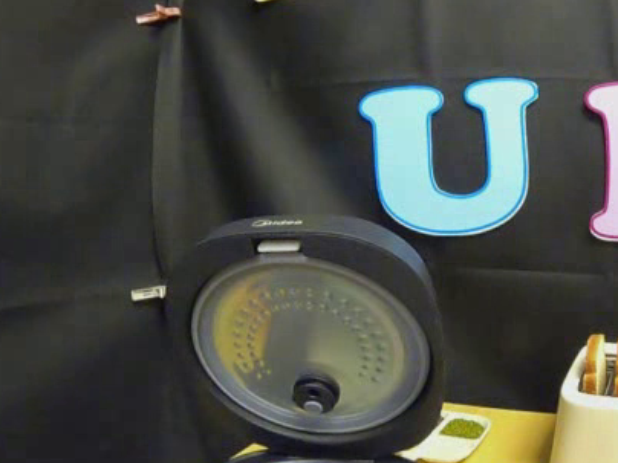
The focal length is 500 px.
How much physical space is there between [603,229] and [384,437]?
0.572m

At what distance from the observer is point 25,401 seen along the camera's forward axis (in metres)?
0.782

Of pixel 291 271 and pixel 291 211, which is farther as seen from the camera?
pixel 291 211

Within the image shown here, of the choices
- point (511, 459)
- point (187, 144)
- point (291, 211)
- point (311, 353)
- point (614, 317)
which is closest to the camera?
point (311, 353)

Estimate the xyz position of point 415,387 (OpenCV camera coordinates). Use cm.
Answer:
(8.7, 15.0, 38.6)

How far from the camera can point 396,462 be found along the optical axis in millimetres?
412

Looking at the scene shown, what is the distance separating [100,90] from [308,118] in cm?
47.3

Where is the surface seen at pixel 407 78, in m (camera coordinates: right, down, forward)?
(0.174, -0.326, 0.859)

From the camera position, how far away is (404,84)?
86.2 cm

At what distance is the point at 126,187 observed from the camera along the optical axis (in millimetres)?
1038

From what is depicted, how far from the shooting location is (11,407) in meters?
0.752

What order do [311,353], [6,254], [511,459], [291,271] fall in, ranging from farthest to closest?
[6,254] → [511,459] → [311,353] → [291,271]

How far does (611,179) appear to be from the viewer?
70.1 cm

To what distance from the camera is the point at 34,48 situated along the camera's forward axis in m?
0.827

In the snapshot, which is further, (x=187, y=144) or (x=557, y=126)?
(x=187, y=144)

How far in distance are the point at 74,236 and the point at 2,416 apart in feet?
1.415

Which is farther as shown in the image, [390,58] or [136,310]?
[136,310]

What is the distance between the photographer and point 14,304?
0.800 m

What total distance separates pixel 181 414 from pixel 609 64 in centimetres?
124.8

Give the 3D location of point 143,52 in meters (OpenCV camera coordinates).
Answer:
(-0.414, -0.485, 1.065)

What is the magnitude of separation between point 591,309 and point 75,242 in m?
0.994

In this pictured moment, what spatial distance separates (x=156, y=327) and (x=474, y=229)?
29.16 inches

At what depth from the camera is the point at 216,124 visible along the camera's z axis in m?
1.057
